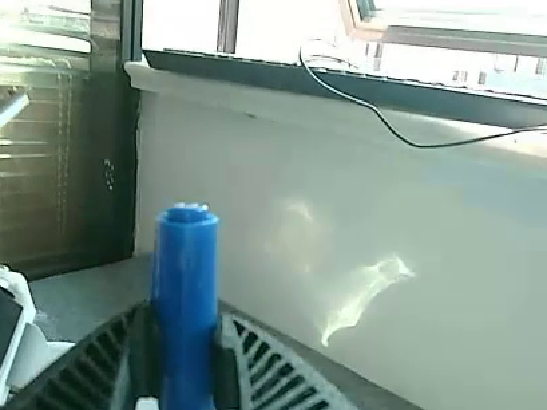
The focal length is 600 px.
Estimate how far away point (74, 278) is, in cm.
78.8
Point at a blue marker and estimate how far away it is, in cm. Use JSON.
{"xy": [183, 287], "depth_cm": 11.9}
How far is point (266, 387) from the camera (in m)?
0.102
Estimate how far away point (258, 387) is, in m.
0.102
